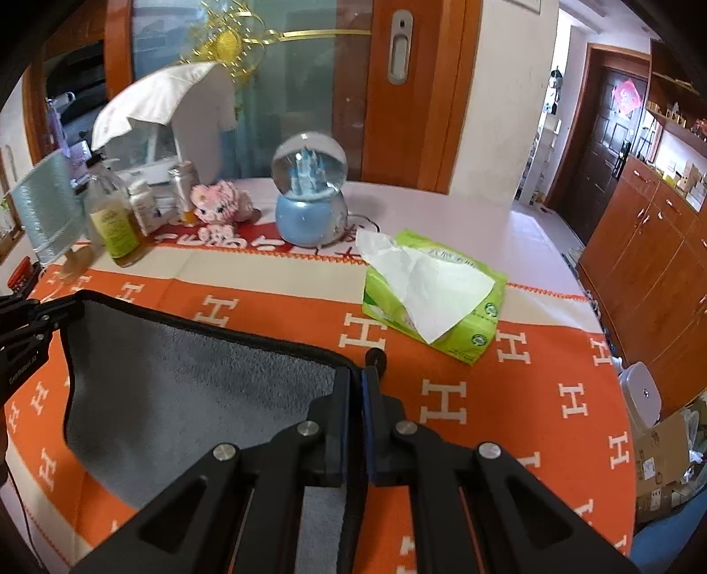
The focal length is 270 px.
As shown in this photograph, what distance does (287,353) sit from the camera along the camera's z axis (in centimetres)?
16.4

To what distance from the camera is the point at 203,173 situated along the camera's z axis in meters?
0.45

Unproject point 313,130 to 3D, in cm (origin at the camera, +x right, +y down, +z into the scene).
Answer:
(-9.2, -39.1, 51.6)

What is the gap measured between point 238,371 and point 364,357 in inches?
5.34

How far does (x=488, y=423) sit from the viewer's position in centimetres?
21.9

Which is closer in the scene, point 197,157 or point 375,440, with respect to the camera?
point 375,440

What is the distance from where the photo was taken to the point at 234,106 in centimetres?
43.1

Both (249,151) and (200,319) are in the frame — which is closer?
(200,319)

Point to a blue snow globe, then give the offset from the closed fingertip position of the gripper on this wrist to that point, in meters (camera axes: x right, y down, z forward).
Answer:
[309,195], offset (-0.059, -0.177, 0.199)

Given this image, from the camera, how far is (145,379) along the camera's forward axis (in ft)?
0.53

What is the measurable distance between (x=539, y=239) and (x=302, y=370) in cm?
52.8

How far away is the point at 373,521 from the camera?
0.16 metres

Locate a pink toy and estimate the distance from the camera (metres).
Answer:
(221, 205), 0.353 metres

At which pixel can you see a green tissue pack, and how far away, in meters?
(435,296), 0.231 meters

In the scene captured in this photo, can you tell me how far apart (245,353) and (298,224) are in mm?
225

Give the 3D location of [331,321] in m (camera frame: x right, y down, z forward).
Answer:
(-0.025, 0.019, 0.293)

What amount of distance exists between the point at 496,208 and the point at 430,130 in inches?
8.88

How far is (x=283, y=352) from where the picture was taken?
0.16 meters

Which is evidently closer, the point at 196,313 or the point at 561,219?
the point at 196,313

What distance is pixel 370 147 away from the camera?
501 mm
